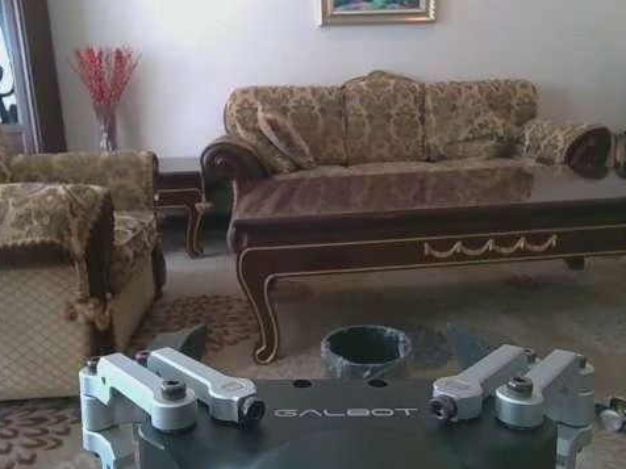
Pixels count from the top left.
direct distance the point at (591, 340)–the point at (481, 33) (m) = 2.49
the point at (225, 276) camera distance (m) = 2.64
camera range to the point at (350, 168) (m) = 3.25
the point at (597, 99) camera depth (m) = 3.74
camera range to the point at (541, 166) (m) = 2.84
